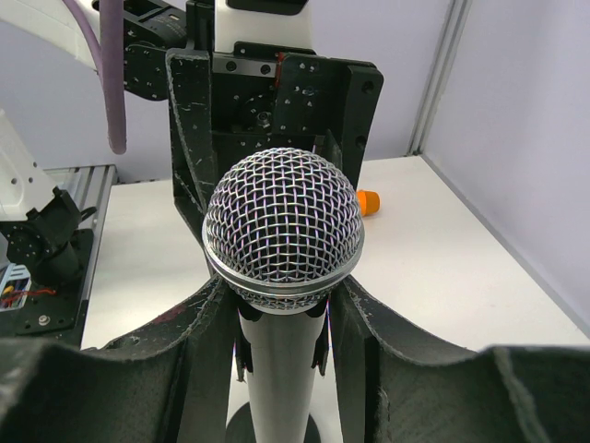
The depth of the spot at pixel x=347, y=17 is 69.9 cm.
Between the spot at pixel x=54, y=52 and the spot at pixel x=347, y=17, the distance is 53.5 cm.
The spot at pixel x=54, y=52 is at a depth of 62.0 cm.
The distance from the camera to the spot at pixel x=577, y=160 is 54.7 cm.
